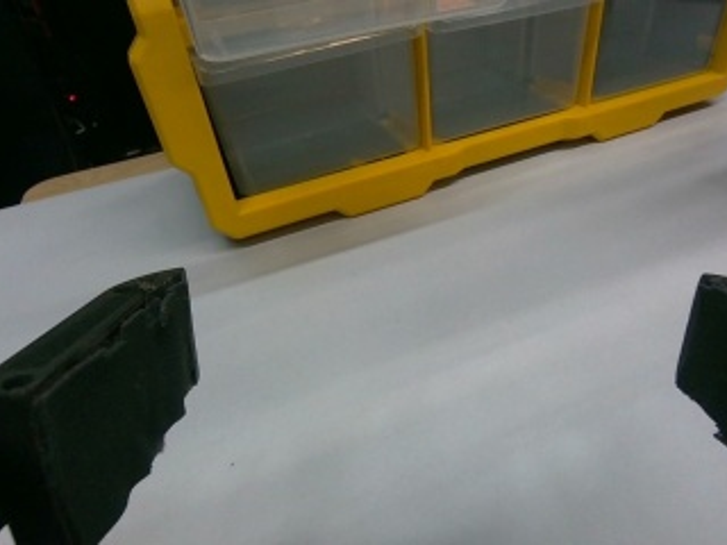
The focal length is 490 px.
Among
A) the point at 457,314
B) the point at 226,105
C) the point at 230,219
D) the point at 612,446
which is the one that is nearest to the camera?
the point at 612,446

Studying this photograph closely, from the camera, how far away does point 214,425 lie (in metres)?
0.193

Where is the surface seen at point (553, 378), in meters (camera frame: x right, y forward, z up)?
(0.074, 0.188, -0.041)

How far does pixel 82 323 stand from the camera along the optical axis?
72 mm

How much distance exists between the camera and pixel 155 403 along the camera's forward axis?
0.080 meters

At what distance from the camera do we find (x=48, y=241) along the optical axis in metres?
0.325

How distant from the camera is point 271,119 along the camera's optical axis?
0.261 meters

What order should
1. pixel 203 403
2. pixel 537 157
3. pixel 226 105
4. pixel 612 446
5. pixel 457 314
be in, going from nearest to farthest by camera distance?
pixel 612 446 → pixel 203 403 → pixel 457 314 → pixel 226 105 → pixel 537 157

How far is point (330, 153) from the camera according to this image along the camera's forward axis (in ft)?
0.934

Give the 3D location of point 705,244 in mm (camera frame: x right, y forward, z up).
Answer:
(172, 237, 14)

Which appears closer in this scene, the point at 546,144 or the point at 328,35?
the point at 328,35

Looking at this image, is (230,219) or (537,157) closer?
(230,219)

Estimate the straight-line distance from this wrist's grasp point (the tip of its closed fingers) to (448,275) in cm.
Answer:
13.5

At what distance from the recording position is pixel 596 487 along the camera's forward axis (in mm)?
152

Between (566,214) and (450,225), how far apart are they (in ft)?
0.216

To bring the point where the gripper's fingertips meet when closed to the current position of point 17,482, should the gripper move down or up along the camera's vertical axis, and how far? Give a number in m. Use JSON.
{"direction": "down", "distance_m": 0.017}

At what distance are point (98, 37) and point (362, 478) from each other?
1.725 m

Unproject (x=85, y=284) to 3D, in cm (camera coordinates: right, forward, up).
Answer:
(-15.4, 28.1, -0.7)

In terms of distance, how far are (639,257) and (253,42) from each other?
213 millimetres

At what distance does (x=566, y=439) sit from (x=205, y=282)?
0.192m

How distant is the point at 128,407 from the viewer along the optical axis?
73mm

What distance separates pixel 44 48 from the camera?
144.4cm

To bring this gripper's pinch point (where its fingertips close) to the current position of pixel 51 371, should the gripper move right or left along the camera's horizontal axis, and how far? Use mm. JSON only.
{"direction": "left", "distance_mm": 53}

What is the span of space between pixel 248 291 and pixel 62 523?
0.198 m

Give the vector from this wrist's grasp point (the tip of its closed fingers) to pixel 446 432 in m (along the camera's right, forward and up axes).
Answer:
(0.014, 0.063, -0.050)

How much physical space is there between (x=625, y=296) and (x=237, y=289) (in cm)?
18.9

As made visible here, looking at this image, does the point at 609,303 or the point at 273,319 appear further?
the point at 273,319
